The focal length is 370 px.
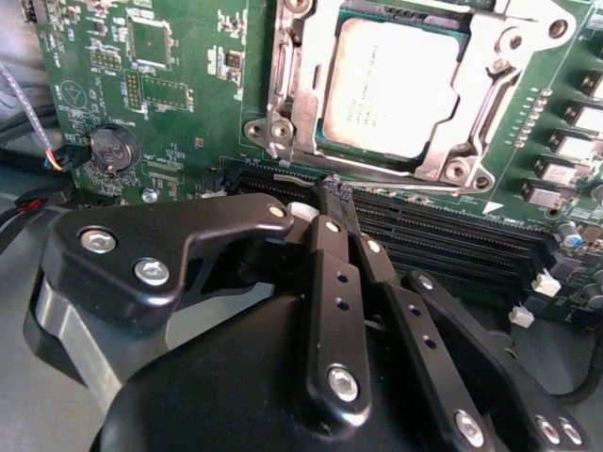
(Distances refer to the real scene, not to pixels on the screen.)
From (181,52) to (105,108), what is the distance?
0.048 meters

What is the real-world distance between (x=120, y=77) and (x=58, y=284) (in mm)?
117

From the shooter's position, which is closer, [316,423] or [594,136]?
[316,423]

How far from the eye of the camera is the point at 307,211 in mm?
130

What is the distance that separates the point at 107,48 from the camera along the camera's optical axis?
149 millimetres

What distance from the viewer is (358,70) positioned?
0.127 meters

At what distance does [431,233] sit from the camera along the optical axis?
165 millimetres

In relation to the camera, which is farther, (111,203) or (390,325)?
(111,203)

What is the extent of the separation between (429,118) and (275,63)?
0.191 ft

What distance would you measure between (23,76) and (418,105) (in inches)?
7.51

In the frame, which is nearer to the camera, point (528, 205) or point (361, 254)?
point (361, 254)

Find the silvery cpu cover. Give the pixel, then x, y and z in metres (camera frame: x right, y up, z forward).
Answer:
(300, 94), at (0.000, 0.048, 0.137)

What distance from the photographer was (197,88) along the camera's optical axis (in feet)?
0.496

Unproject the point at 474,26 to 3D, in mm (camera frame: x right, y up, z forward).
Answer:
(54, 61, 114)

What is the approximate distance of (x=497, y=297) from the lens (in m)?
0.178

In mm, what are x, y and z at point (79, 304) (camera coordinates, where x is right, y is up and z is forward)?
(-42, -15, 70)

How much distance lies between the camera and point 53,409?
12.0 cm

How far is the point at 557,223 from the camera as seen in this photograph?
0.152m

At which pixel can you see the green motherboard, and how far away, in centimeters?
(189, 85), 15.1 centimeters
